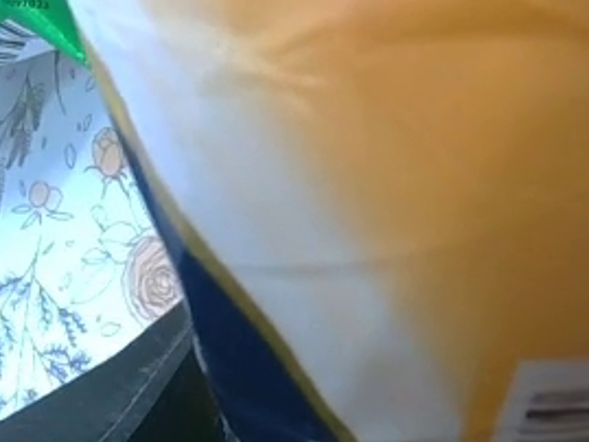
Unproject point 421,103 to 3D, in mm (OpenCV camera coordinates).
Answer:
(7, -6, 46)

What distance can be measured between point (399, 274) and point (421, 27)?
1.5 centimetres

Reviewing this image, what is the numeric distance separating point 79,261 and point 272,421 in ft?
0.939

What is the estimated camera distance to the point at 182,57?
0.050 meters

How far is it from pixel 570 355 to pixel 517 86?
0.064 ft

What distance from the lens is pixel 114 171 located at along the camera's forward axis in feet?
1.094

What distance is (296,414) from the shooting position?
0.203 ft

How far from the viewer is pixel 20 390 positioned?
0.347m

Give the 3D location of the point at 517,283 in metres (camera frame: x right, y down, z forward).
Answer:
(0.013, 0.004, 0.050)

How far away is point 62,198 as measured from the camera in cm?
34.5

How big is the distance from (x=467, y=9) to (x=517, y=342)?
0.021m

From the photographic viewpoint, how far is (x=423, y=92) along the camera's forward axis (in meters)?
0.046

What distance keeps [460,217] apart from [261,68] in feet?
0.046

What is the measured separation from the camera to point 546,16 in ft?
0.142

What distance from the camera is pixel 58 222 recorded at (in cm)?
34.6

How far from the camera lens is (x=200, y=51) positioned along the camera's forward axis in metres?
0.050

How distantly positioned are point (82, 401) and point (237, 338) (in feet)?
0.133

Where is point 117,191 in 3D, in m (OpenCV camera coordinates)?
(-0.067, -0.011, 0.333)
